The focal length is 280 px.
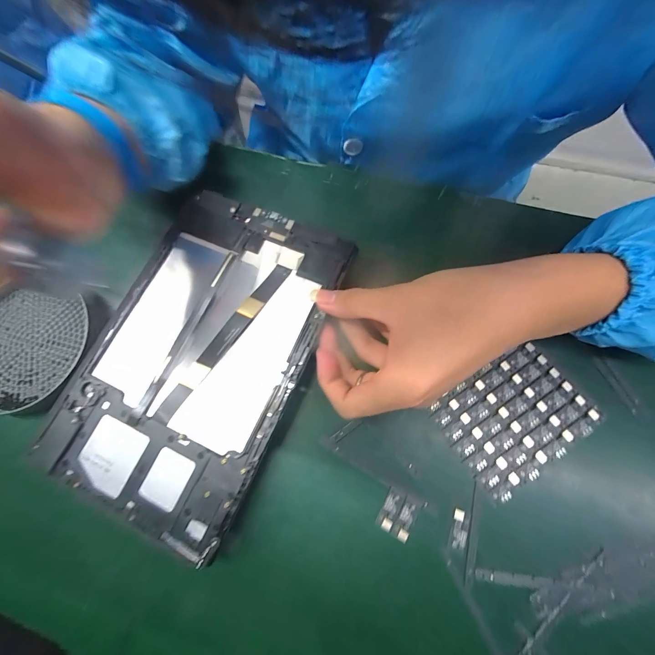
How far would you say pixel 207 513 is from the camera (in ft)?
0.603

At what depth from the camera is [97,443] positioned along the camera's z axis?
20.2cm

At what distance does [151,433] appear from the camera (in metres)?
0.199

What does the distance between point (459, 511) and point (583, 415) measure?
0.115 m

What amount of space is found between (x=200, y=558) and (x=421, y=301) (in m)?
0.209

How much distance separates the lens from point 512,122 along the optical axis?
0.239 metres

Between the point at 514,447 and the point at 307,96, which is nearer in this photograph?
the point at 514,447

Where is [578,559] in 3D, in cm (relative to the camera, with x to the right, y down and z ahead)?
(16.5, 15.2, 18.6)

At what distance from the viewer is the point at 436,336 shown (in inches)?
6.44

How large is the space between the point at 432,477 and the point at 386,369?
0.095m

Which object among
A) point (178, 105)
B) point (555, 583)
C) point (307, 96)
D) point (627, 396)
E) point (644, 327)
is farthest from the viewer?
point (307, 96)

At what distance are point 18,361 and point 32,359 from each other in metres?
0.012

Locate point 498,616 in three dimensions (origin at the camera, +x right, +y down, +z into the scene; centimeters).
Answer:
(10.9, 18.3, 18.0)

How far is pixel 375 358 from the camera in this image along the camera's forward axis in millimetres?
209

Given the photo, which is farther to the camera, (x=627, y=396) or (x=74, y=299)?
(x=74, y=299)

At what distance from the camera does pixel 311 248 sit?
0.755ft

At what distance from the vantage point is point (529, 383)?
21.4 centimetres

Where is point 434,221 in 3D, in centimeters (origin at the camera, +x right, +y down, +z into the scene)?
(10.5, -10.3, 27.7)

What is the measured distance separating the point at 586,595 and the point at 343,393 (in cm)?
20.0

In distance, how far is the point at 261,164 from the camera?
29.6 cm

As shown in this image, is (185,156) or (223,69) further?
(223,69)

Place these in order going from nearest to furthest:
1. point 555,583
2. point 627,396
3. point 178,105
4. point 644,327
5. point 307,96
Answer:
point 644,327
point 555,583
point 627,396
point 178,105
point 307,96

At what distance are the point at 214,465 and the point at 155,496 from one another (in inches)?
1.75
